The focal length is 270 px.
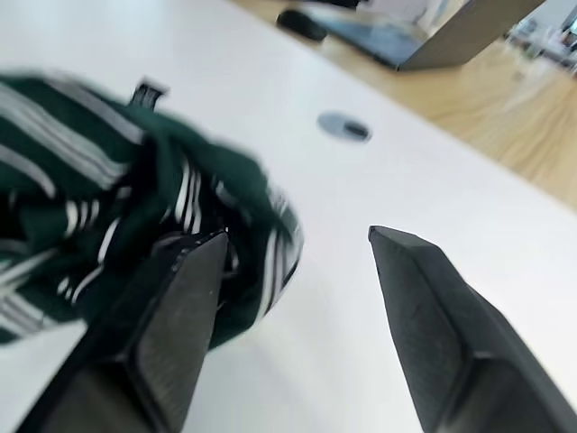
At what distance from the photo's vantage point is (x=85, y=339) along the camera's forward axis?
0.05 m

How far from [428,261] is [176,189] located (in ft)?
0.28

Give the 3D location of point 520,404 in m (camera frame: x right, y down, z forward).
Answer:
(0.040, 0.030, 0.046)

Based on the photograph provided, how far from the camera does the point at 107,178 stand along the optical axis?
0.09 metres

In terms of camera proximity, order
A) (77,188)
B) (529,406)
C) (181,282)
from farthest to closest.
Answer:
(77,188)
(181,282)
(529,406)

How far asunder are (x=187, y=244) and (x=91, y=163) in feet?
0.14

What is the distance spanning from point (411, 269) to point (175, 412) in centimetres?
6.7

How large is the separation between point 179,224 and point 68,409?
0.07 m

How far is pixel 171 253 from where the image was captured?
0.233ft

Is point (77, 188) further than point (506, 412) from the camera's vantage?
Yes

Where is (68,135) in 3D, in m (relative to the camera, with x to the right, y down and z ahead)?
(-0.068, -0.029, 0.084)

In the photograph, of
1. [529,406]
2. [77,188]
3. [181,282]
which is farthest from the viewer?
[77,188]

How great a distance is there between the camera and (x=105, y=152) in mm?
89

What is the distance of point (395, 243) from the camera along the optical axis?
0.261 feet

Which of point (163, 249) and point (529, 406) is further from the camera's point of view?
point (163, 249)

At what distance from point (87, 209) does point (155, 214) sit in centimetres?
2.0

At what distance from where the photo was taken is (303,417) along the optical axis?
0.359 feet

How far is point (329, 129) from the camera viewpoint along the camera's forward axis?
270mm

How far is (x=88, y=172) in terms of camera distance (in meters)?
0.09

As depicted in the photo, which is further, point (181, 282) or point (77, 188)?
point (77, 188)

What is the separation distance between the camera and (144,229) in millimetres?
100

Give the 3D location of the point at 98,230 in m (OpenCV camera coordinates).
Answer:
(-0.065, 0.000, 0.093)

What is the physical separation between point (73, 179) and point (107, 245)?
24 mm
